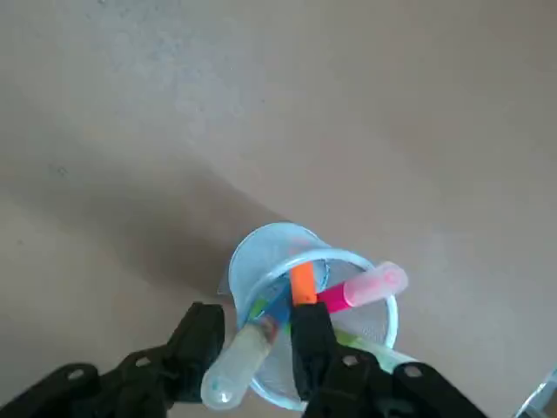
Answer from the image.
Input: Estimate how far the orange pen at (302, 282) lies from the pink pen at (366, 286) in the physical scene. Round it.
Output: roughly 3 centimeters
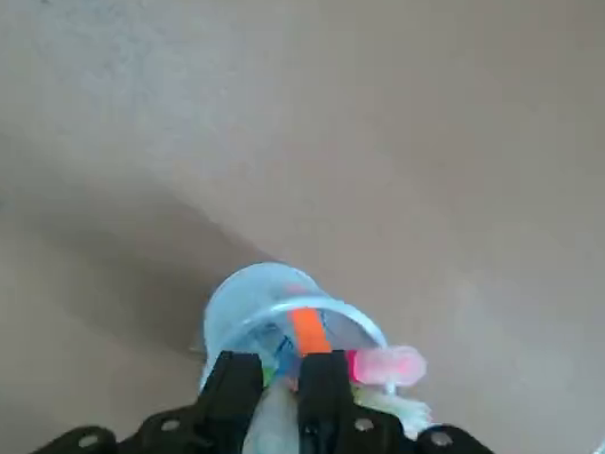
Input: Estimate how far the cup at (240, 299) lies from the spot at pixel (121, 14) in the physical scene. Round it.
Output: roughly 17 centimeters
